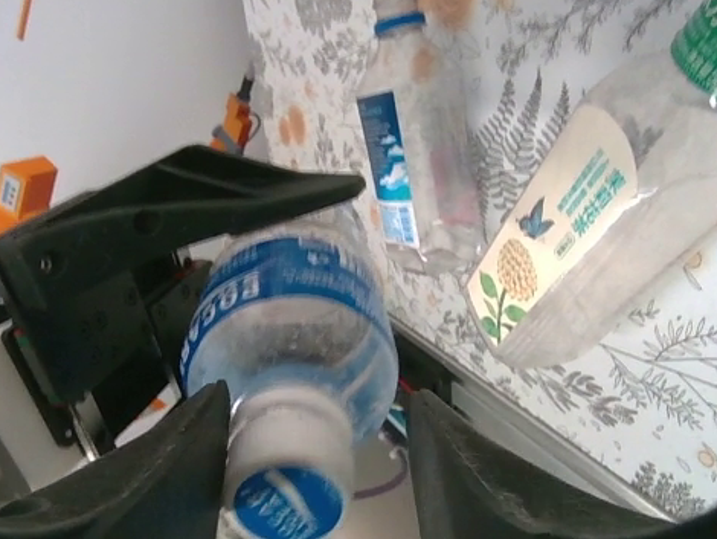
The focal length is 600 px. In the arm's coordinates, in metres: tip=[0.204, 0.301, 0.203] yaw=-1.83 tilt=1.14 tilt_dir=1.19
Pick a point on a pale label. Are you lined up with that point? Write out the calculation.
Pale label: at (598, 217)
Where the gripper would land if lowered vertically: (317, 396)
Gap right in the image ~ -0.037 m (measured parallel to the ground, though from here the point appears right of the landing spot)
Gap up in the image ~ -0.004 m
Image right, in the arm's axes = (cos(yaw), sin(yaw)) = (cos(-1.83), sin(-1.83)) = (-0.256, -0.967)
Image up, in the arm's axes = (-sin(yaw), cos(yaw)) = (0.967, -0.256)
Move = gap right * image right + gap up * image up = -0.037 * (-0.256, -0.967) + (-0.004) * (0.967, -0.256) = (0.006, 0.037) m
Target = tip + move = (0.204, 0.301) + (0.006, 0.037) = (0.210, 0.338) m
Length of the move = sqrt(0.006**2 + 0.037**2) = 0.037 m
Lined up (within 0.02 m)? 0.037 >= 0.02, so no
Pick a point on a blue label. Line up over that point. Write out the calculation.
Blue label: at (385, 151)
Where the gripper would land if lowered vertically: (317, 396)
Gap right in the image ~ -0.188 m (measured parallel to the ground, though from here the point appears right of the landing spot)
Gap up in the image ~ -0.051 m (measured parallel to the ground, though from here the point appears above the landing spot)
Image right, in the arm's axes = (cos(yaw), sin(yaw)) = (cos(-1.83), sin(-1.83)) = (-0.256, -0.967)
Image up, in the arm's axes = (-sin(yaw), cos(yaw)) = (0.967, -0.256)
Move = gap right * image right + gap up * image up = -0.188 * (-0.256, -0.967) + (-0.051) * (0.967, -0.256) = (-0.001, 0.195) m
Target = tip + move = (0.204, 0.301) + (-0.001, 0.195) = (0.203, 0.496) m
Length of the move = sqrt((-0.001)**2 + 0.195**2) = 0.195 m
Lined up to begin with (within 0.02 m)? 0.195 >= 0.02, so no
